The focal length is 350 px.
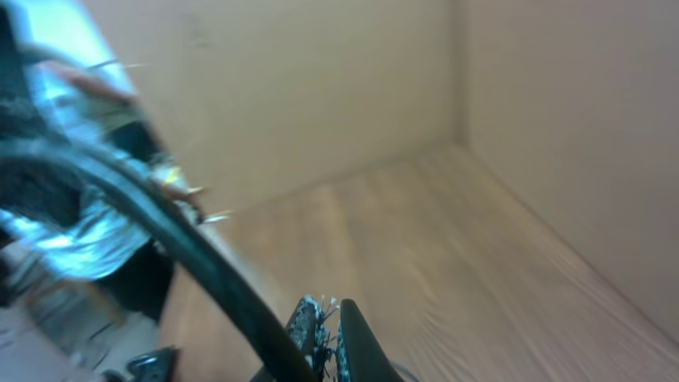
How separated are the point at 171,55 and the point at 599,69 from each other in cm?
78.0

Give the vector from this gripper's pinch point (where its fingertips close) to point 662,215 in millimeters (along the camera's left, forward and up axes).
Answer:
(-394, 317, 3)

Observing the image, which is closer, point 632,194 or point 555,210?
point 632,194

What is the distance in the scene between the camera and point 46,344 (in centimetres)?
37.0

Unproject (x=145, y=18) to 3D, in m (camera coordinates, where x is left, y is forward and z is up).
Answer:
(0.394, 0.705, 0.353)

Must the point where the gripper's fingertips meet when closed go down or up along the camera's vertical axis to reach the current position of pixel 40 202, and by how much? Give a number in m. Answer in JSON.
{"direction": "up", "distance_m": 0.031}

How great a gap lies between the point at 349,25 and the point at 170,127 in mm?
490

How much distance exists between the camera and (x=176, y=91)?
791 millimetres

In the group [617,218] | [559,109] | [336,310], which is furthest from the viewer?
[559,109]

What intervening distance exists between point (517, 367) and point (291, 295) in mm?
404

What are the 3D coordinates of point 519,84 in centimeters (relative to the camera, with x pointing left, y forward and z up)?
(-33.2, 62.1, 19.1)

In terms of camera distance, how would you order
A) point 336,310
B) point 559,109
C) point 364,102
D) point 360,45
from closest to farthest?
point 336,310
point 559,109
point 360,45
point 364,102

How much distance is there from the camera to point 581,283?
54.3cm

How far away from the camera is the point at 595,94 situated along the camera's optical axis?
45.8cm

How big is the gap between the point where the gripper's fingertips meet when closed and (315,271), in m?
0.644

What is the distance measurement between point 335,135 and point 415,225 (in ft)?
1.083

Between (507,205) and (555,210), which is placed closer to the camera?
(555,210)

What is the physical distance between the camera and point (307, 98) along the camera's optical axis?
855mm

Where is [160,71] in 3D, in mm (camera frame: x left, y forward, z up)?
(392, 762, 262)

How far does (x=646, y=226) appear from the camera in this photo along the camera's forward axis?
43.8 centimetres

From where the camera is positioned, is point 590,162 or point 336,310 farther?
point 590,162

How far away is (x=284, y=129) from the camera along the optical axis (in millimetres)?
887

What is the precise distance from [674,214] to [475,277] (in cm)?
28.5

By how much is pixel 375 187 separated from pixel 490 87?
0.358 m

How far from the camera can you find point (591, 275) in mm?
550

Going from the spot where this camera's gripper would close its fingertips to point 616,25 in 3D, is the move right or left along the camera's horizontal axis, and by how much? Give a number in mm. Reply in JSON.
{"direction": "right", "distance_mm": 330}

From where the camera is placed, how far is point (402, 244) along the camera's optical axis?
28.25 inches
